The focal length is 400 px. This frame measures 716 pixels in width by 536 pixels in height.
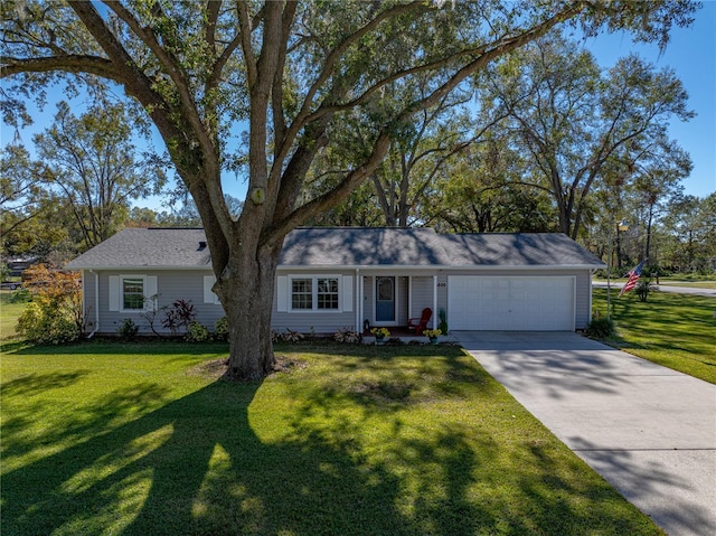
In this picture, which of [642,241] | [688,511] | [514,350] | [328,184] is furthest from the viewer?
[642,241]

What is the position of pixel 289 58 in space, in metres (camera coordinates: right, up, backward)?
(-1.87, 5.68, -10.91)

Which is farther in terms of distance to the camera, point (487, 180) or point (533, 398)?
point (487, 180)

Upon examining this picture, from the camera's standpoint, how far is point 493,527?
3.46 m

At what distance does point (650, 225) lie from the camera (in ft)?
155

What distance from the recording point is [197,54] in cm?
626

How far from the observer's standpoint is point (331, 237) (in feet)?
49.1

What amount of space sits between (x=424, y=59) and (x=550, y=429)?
23.1 feet

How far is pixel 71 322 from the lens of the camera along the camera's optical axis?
12555 mm

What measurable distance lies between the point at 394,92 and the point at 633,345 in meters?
10.6

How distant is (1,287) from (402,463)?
47.3 metres

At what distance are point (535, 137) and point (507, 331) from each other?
12821 mm

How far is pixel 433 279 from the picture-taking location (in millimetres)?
13617

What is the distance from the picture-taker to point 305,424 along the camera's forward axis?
5.80 m

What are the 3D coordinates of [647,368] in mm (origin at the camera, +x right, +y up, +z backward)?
(6430, -2239, -8930)

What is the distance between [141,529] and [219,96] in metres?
6.89

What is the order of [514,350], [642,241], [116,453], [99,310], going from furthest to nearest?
1. [642,241]
2. [99,310]
3. [514,350]
4. [116,453]

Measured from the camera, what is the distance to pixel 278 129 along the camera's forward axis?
853 centimetres

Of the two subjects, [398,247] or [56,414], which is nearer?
[56,414]

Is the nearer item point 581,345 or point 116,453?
point 116,453

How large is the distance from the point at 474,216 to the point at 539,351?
19.2 m

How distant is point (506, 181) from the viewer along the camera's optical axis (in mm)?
24141

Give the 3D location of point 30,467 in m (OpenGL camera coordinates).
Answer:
(-3.66, -2.23, -4.49)
